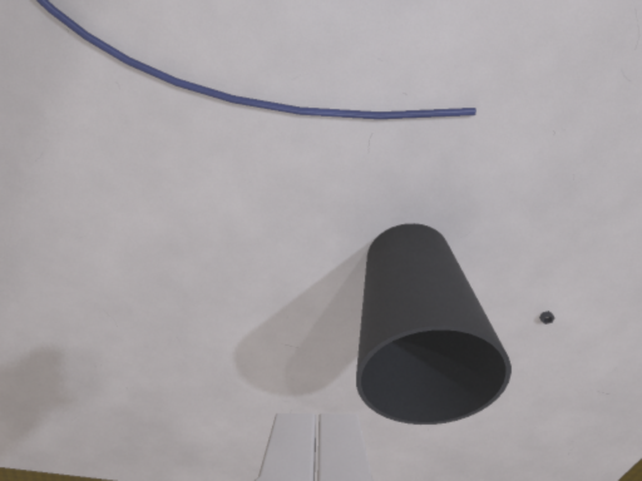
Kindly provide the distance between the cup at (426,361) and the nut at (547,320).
5.3 inches
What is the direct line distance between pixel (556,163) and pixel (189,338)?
12.5 inches
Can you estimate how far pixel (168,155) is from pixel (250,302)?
5.4 inches
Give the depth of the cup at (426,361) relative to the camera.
13.6 inches
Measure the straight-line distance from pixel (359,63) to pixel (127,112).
5.7 inches
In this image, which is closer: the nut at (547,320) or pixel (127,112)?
Pixel (127,112)
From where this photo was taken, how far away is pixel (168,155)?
13.2 inches
